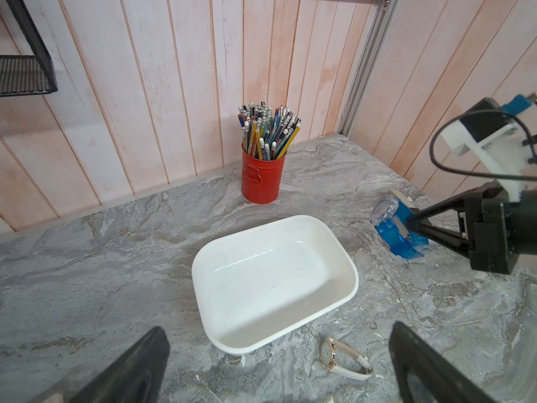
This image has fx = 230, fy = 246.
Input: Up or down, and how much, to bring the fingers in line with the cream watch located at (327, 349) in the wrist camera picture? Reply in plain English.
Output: Viewed through the wrist-mounted camera, the cream watch located at (327, 349) is displaced vertically from the gripper's boresight by 0.230 m down.
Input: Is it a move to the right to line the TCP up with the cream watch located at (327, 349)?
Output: Yes
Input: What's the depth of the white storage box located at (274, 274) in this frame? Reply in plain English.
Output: The scene depth at the white storage box located at (274, 274) is 0.400 m.
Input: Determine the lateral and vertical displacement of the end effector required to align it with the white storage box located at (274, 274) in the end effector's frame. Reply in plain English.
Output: The in-plane displacement from the gripper axis to the white storage box located at (274, 274) amounts to 0.008 m to the left and 0.194 m down.
